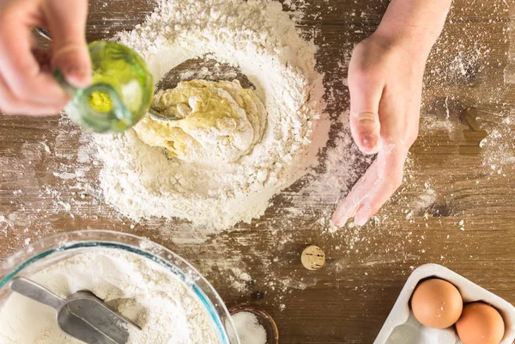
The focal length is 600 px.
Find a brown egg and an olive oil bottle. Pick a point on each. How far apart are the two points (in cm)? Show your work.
Brown egg: at (436, 304), depth ≈ 54.1 cm
Olive oil bottle: at (111, 89), depth ≈ 44.0 cm
Difference across the image ≈ 32.1 cm
Depth difference = 54.1 − 44.0 = 10.1 cm
Straight-line distance = √(difference across the image² + depth difference²) = √(32.1² + 10.1²) = 33.7 cm
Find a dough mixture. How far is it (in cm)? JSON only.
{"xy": [206, 121], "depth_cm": 56.5}
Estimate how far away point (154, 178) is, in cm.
57.8
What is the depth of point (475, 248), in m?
0.589
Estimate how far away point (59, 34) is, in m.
0.442
